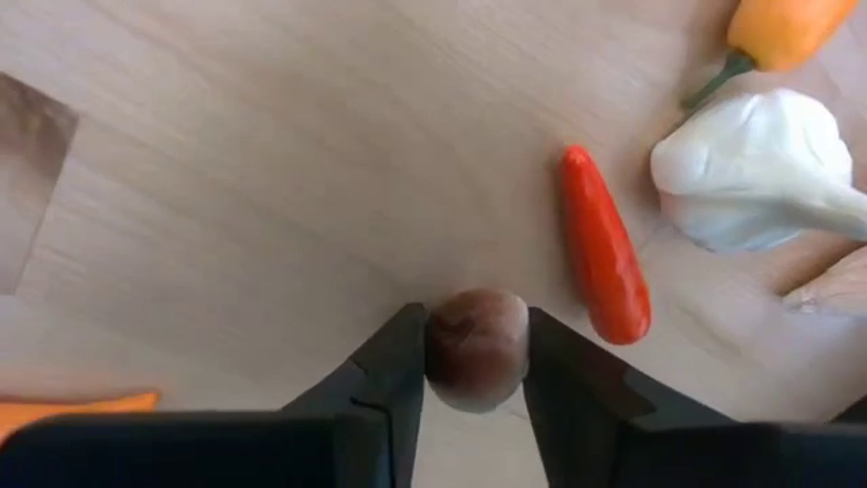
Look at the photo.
1. Not the length, the width: how wide is the red pepper at x=606, y=269 (millimeters)?
About 14 mm
